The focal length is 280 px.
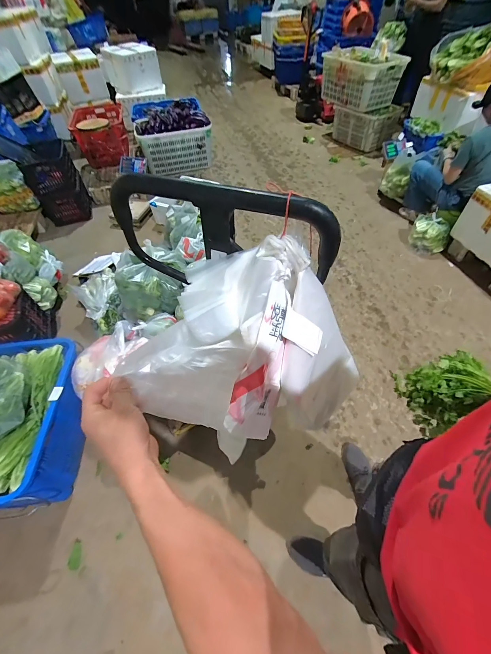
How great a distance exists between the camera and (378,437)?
1.328 meters

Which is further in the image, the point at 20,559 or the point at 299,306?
the point at 20,559

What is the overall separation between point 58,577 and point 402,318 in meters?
2.077

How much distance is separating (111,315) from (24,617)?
124.4 cm

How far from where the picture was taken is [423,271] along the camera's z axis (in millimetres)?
1932

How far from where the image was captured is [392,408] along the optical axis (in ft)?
4.567

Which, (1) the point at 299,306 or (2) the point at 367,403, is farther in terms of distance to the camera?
(2) the point at 367,403

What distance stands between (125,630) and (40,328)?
1.340 m

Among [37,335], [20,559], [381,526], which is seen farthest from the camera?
[37,335]

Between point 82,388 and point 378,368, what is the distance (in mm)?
1484

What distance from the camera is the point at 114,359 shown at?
3.762 feet

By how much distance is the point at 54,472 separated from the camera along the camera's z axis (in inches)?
42.96

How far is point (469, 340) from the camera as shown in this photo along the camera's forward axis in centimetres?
163.5

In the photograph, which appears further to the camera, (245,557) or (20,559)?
(20,559)

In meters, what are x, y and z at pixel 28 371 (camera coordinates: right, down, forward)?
(-0.919, 0.187, 1.183)

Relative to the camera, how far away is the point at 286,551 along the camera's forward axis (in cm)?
106.6

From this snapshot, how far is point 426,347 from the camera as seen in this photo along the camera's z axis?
1.597 metres

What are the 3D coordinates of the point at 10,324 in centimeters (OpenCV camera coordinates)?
(-112.2, -1.2, 133.2)

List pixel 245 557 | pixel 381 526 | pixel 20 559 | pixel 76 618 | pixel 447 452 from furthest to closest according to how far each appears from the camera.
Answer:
pixel 20 559 > pixel 76 618 > pixel 381 526 > pixel 447 452 > pixel 245 557

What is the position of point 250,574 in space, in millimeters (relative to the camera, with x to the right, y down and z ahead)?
(5, 246, 278)

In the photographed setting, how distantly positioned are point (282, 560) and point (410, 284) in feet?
5.694

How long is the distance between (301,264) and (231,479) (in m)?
1.119

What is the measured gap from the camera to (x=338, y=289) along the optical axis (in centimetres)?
190.3
